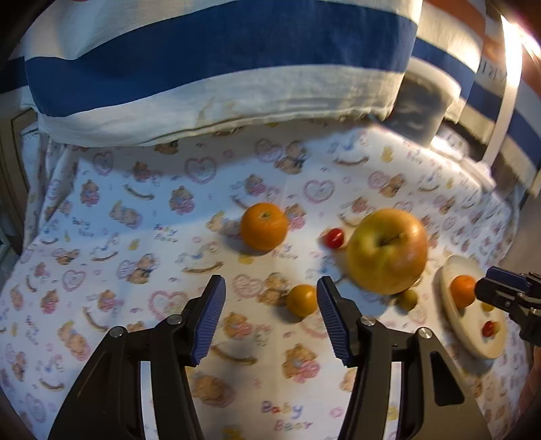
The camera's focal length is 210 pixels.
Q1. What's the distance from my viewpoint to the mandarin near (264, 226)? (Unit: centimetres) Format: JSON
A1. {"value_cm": 20.2}

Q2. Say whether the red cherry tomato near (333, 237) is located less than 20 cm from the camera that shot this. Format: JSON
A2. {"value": false}

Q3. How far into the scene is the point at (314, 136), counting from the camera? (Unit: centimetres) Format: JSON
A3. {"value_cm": 18.8}

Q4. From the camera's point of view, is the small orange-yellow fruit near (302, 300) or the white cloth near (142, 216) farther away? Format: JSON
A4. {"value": "white cloth"}

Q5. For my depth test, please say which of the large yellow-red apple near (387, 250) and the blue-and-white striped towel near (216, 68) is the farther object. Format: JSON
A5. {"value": "large yellow-red apple"}

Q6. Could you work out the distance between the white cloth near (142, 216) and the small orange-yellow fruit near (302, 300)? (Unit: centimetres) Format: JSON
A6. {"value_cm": 20.3}

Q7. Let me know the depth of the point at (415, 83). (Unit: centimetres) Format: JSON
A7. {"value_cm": 15.4}

